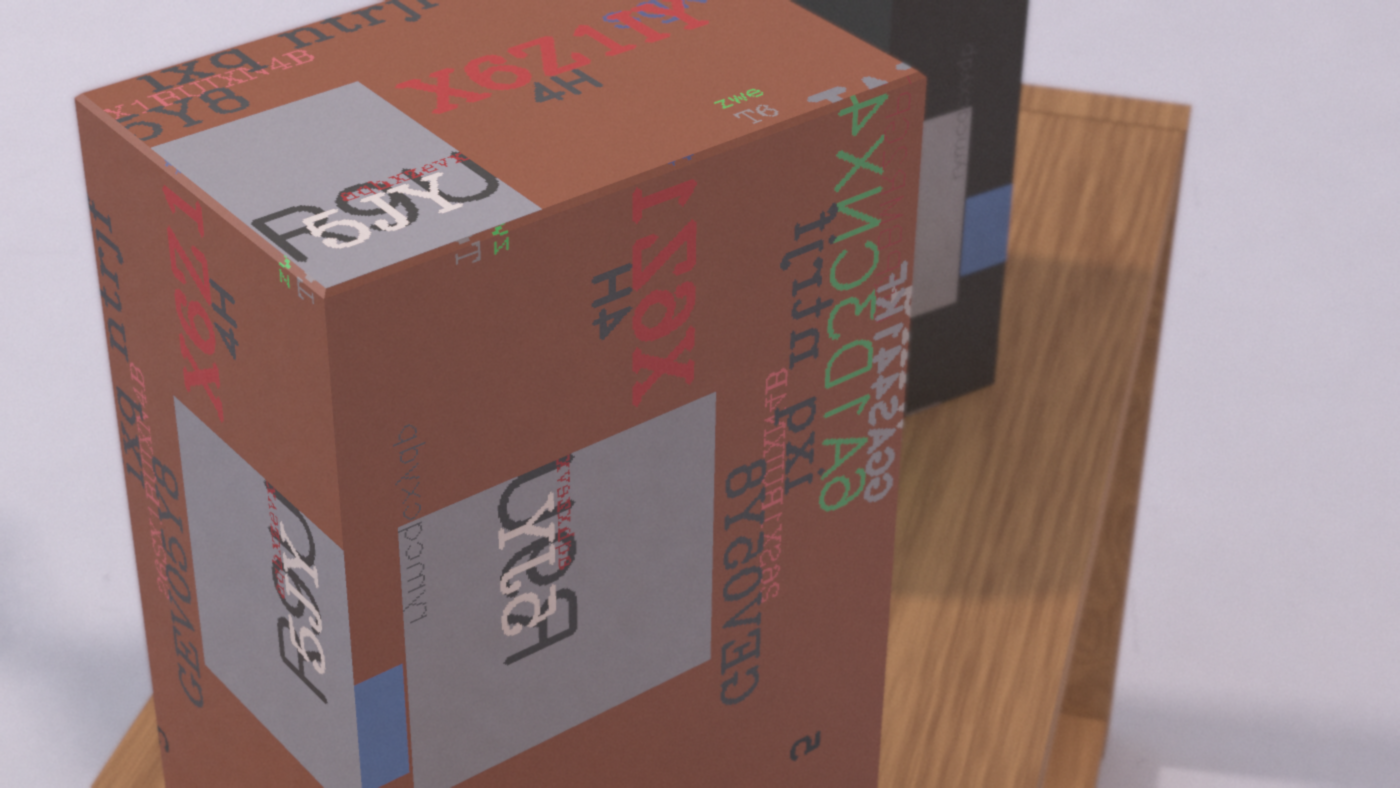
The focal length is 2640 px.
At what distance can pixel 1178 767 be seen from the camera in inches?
32.21

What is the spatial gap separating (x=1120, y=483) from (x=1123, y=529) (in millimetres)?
16

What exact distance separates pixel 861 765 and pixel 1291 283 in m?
0.685

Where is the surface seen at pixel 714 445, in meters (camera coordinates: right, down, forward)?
(0.002, 0.007, 0.358)

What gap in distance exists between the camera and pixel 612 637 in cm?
36.3

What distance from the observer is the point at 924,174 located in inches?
21.64

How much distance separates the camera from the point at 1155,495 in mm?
937

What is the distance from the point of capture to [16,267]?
1.055m

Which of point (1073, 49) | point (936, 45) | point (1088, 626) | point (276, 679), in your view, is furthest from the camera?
point (1073, 49)

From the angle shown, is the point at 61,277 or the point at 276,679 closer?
the point at 276,679

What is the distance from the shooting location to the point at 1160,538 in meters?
0.916

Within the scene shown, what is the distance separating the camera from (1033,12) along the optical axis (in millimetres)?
1262

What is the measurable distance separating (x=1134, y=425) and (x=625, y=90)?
431mm

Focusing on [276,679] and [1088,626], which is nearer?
[276,679]

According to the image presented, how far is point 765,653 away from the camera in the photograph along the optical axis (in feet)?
1.267

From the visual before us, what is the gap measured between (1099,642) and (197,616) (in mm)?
468

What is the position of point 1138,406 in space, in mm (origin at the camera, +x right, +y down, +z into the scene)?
(124, 4, 747)

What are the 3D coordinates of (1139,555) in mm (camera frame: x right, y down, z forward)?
(151, 56, 908)

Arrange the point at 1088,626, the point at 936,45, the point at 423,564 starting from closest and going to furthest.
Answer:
the point at 423,564
the point at 936,45
the point at 1088,626

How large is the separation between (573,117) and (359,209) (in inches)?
1.36

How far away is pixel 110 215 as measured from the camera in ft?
1.136

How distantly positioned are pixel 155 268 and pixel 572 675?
0.258ft
